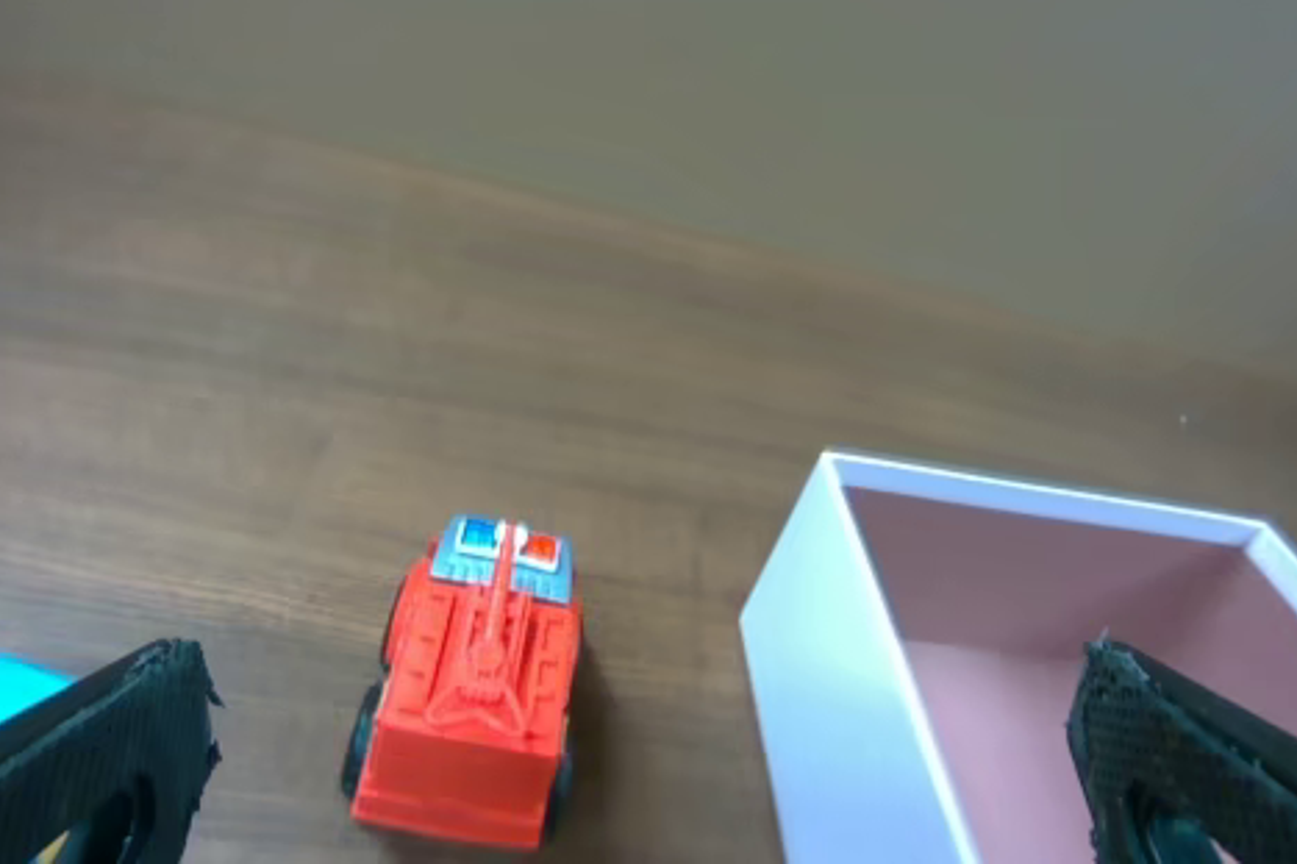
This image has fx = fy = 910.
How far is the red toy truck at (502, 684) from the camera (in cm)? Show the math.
Actual size ≈ 4.6 cm
Edges: (385, 661), (567, 698)
Size in the image = sqrt((567 - 385)^2 + (698 - 661)^2) = 186 px
Distance = focal length * actual size / size in the image = 910 * 4.6 / 186 = 22.5 cm
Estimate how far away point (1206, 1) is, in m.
0.547
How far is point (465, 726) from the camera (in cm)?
21.3
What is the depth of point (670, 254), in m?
0.596
